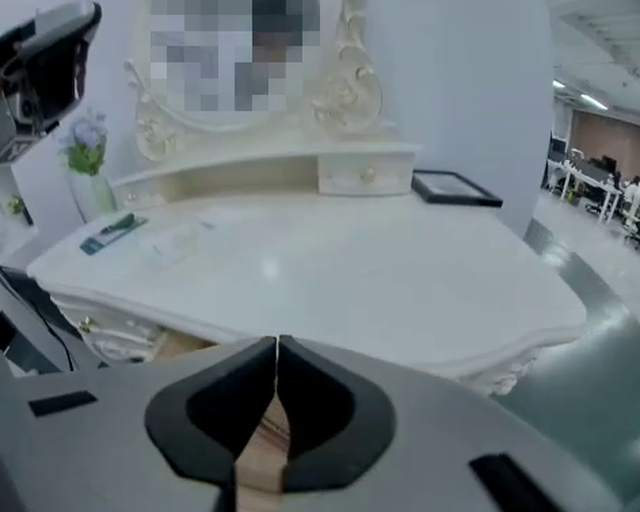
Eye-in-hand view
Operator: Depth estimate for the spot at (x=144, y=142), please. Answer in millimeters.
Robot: 400 mm
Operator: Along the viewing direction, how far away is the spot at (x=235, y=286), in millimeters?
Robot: 190 mm
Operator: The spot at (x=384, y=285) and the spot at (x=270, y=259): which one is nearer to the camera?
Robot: The spot at (x=384, y=285)
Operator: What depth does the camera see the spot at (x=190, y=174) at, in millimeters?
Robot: 430 mm
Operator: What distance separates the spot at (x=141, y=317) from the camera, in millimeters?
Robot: 165 mm
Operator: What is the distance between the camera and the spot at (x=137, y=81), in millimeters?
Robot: 293 mm
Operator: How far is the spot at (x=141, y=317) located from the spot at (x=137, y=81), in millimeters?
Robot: 611 mm
